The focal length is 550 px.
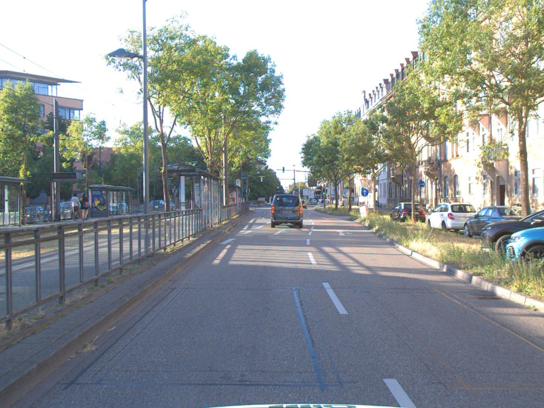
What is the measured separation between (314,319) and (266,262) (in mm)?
6305

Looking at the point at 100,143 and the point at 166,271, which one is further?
the point at 100,143

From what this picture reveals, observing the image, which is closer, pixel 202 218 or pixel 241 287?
pixel 241 287

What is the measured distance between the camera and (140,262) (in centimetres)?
1113

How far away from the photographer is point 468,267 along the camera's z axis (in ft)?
38.4

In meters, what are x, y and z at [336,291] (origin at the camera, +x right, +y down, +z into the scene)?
(1.09, 1.42, 9.35)

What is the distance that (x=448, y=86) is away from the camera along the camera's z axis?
683 inches

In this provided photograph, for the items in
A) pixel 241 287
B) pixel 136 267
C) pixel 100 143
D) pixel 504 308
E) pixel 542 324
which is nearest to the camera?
pixel 542 324

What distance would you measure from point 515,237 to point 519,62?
4.86 m

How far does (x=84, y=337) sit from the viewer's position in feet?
18.9

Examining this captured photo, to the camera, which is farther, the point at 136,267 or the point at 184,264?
the point at 184,264

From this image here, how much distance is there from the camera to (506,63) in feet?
49.5

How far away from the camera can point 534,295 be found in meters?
8.54

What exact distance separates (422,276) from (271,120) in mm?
22688

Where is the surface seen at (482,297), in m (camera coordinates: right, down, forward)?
(3.51, 1.48, 9.06)

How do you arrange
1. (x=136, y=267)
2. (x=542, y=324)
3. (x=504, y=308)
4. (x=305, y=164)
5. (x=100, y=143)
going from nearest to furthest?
(x=542, y=324)
(x=504, y=308)
(x=136, y=267)
(x=100, y=143)
(x=305, y=164)

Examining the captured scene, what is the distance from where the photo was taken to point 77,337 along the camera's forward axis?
556 cm

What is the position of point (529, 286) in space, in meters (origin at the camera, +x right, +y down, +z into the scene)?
(4.30, 1.31, 9.08)

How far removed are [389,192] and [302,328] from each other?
241 ft

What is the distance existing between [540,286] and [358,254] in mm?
7299

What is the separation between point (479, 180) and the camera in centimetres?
4444

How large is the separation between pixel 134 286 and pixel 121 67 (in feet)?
39.1

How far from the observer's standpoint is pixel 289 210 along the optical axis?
101 ft
